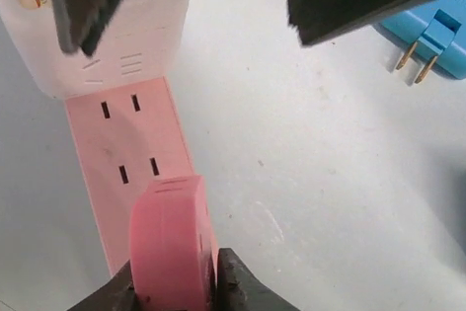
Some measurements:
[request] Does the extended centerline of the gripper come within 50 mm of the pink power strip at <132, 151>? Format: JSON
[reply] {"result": true}
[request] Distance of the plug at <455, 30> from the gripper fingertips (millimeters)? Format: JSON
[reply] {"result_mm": 193}
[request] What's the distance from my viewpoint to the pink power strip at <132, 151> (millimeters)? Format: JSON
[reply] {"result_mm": 173}
